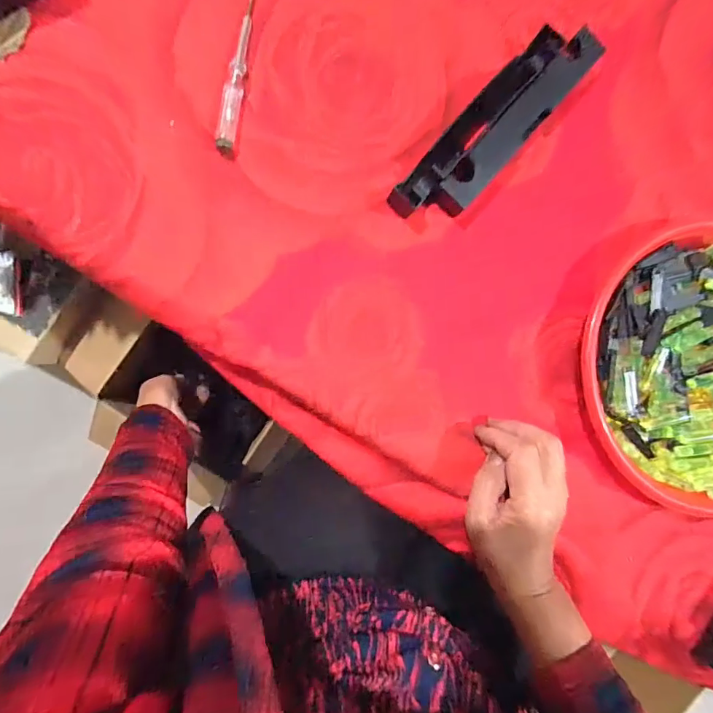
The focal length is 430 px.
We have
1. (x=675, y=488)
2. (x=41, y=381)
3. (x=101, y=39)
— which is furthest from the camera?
(x=41, y=381)

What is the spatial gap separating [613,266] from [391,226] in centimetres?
19.4

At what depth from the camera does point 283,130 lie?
0.362 meters

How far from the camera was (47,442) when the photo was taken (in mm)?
1125

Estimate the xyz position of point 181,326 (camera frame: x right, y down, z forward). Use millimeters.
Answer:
(-142, -24, 351)

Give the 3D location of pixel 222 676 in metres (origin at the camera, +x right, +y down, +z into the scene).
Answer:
(-0.067, 0.161, 0.218)

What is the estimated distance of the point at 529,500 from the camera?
31.4 centimetres

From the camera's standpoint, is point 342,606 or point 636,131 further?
point 636,131

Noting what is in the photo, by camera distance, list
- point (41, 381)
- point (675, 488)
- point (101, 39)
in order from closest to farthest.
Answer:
point (101, 39), point (675, 488), point (41, 381)

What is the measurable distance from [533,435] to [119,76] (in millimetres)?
432

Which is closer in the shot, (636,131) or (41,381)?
(636,131)

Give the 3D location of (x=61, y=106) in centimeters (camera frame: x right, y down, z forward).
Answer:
(-22.7, -19.2, 33.4)

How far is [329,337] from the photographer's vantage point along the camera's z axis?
1.176 ft

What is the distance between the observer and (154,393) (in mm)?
526

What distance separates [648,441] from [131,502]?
1.452 ft

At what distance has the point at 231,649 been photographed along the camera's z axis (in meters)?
0.236

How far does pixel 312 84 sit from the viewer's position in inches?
14.38

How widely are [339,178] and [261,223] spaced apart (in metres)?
0.076

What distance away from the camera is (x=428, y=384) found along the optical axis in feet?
1.206

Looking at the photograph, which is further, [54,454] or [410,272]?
[54,454]

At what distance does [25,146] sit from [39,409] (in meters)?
0.996

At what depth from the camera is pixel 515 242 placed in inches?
15.29

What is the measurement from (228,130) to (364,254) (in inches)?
5.70
